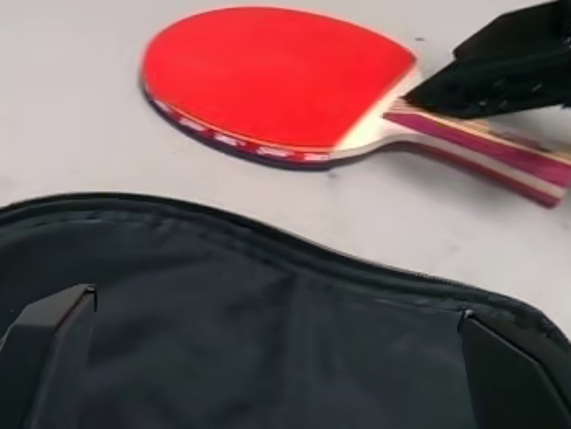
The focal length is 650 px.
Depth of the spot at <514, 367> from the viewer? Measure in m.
0.108 meters

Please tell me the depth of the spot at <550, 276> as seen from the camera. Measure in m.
0.307 meters

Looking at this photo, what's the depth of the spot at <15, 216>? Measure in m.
0.275 meters

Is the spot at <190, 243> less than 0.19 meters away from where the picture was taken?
No

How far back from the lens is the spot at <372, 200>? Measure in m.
0.332 meters

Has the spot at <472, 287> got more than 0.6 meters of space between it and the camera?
No

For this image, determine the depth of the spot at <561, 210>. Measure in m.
0.347 meters

